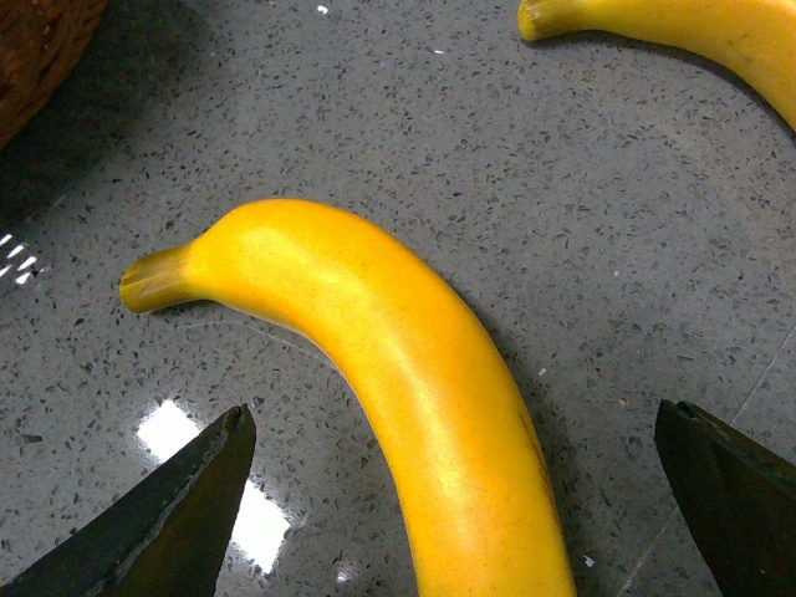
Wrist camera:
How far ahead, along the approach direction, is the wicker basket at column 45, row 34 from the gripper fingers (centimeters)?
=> Along where the gripper points, the separation between its tips and the wicker basket at column 45, row 34 is 11 cm.
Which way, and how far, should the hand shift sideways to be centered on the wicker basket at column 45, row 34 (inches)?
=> The TCP must translate sideways to align with the wicker basket at column 45, row 34, by 5 in left.
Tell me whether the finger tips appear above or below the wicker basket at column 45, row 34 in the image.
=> The finger tips appear below the wicker basket at column 45, row 34 in the image.
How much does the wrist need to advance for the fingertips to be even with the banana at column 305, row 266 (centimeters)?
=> The remaining forward travel before the fingers are even with the banana at column 305, row 266 is 4 cm.
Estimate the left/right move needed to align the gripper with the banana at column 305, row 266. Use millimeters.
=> In the left-right direction, the banana at column 305, row 266 is displaced from the claw by 32 mm left.
